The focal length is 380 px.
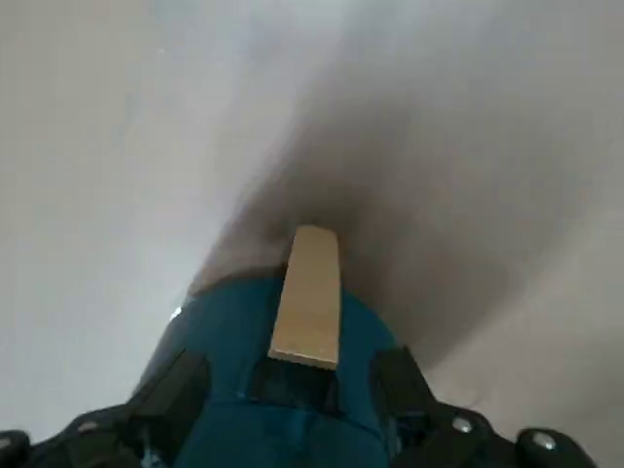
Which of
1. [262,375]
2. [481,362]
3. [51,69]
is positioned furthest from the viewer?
[481,362]

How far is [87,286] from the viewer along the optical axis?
1.111ft

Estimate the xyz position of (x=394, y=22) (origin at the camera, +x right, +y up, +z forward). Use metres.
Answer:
(0.049, 0.134, 0.233)

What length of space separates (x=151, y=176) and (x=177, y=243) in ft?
0.192

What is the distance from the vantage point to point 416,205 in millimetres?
290

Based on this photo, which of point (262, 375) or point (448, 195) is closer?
point (262, 375)

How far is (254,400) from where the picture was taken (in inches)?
7.94

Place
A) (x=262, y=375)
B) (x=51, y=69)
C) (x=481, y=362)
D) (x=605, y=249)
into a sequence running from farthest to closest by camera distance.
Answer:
(x=481, y=362) > (x=605, y=249) > (x=51, y=69) > (x=262, y=375)

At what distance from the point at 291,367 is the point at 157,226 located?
0.555 ft

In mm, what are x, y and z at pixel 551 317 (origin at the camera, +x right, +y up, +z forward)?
(211, -71, 334)

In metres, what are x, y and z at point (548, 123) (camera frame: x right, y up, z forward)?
(0.160, 0.079, 0.257)

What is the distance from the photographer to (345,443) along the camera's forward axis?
0.649ft

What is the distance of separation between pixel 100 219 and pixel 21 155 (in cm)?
7.1

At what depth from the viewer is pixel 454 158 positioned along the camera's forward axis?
0.891 ft

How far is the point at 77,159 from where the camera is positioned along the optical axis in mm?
283

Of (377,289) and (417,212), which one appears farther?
(377,289)

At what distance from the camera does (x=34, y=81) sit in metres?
0.258

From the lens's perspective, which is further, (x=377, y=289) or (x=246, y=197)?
(x=377, y=289)

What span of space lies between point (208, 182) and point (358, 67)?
137mm

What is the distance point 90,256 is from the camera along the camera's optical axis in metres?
0.324

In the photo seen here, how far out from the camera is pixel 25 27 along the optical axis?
24.2cm

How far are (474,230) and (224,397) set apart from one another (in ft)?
0.720
